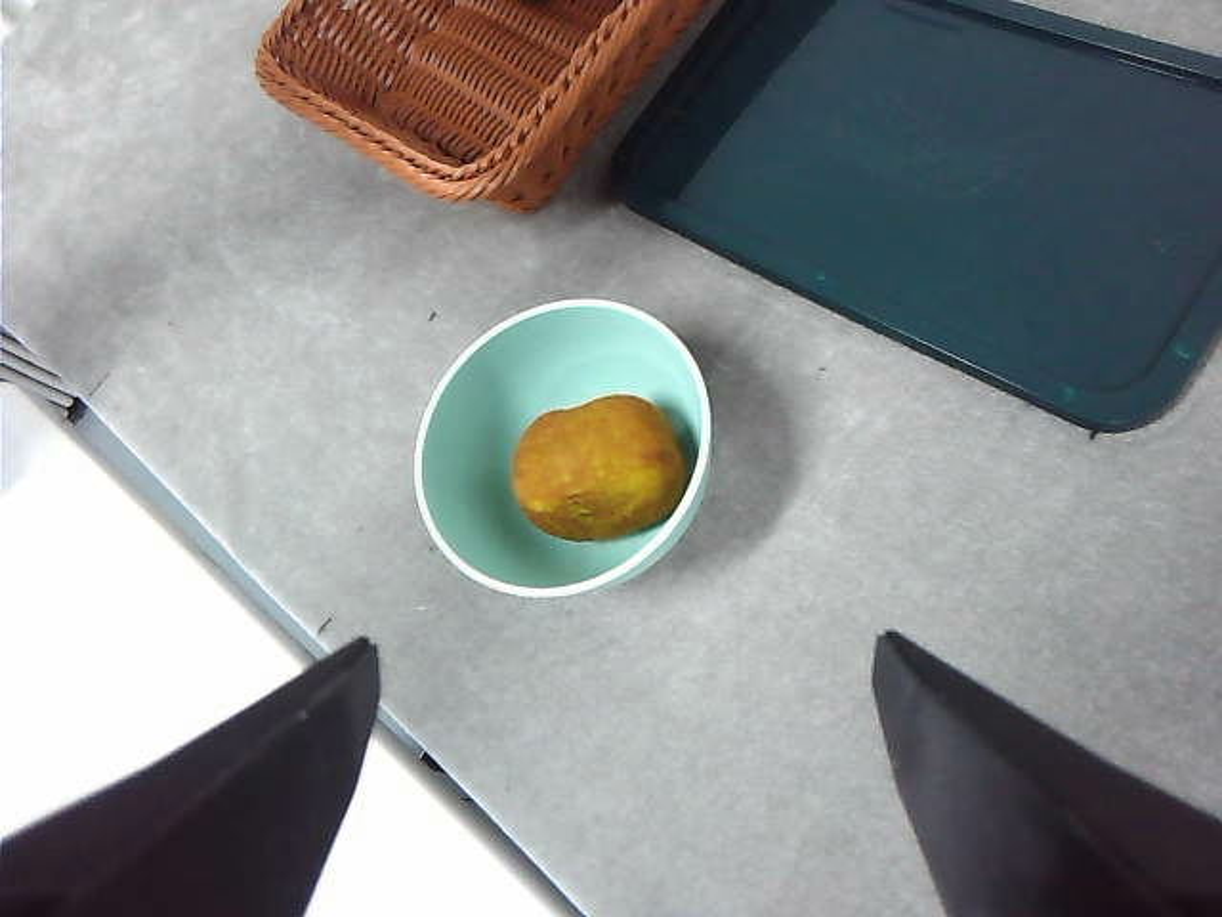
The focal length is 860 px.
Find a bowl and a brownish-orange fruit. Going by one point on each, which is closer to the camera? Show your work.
Bowl: at (562, 354), depth ≈ 36.0 cm
Brownish-orange fruit: at (600, 469), depth ≈ 32.0 cm
Compare the depths: 32.0 < 36.0
Closer: brownish-orange fruit
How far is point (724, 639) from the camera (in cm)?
33.6
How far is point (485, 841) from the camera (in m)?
0.337
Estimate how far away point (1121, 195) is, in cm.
34.2
